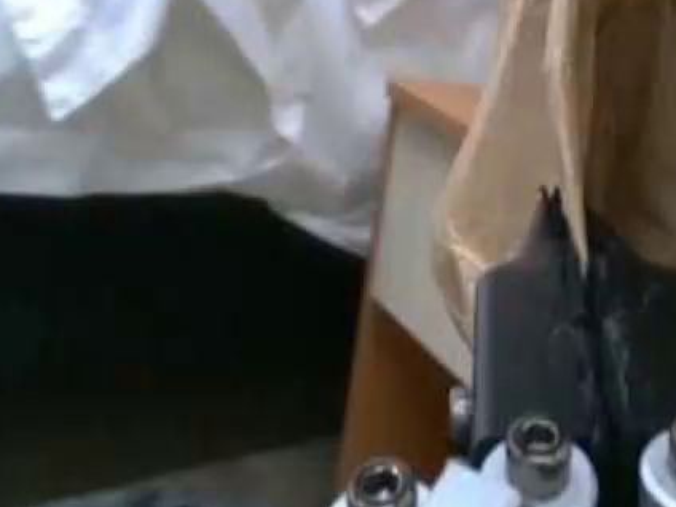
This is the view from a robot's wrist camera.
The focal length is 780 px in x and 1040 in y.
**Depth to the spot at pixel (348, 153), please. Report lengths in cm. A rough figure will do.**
83 centimeters

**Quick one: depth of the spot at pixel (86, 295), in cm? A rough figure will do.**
82 centimeters

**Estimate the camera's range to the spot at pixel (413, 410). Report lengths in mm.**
845 millimeters

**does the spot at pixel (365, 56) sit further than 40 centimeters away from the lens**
yep

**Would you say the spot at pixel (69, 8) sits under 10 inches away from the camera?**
nope

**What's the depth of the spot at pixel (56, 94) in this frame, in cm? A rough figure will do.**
59 centimeters

